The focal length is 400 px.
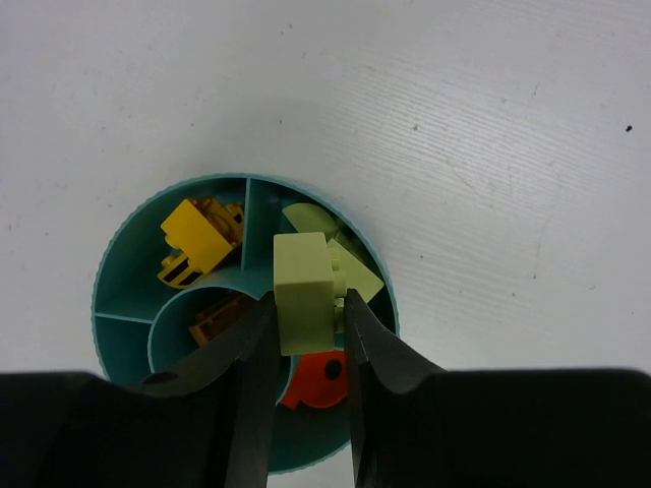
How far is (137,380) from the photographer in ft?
0.675

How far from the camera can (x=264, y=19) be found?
0.252m

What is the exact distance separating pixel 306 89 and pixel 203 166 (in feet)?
0.279

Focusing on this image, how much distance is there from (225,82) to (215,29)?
3.3cm

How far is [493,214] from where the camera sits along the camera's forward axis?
256 mm

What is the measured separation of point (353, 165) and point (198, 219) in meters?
0.115

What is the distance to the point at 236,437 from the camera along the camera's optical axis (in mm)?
72

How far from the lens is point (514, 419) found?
0.031m

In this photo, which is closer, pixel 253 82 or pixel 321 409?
pixel 321 409

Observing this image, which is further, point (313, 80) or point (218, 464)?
point (313, 80)

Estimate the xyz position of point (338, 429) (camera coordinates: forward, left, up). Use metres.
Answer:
(0.208, -0.005, -0.095)

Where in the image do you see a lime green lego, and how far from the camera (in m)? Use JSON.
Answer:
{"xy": [303, 290], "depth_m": 0.132}

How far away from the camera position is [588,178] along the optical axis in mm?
246

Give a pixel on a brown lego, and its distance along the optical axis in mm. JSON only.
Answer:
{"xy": [215, 318], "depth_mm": 184}

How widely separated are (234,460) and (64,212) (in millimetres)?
284

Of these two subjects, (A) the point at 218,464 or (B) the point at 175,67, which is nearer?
(A) the point at 218,464

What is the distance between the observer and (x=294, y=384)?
0.785 feet

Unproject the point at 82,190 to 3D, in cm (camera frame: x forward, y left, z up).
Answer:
(28.3, 17.4, 4.0)

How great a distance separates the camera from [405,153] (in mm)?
256
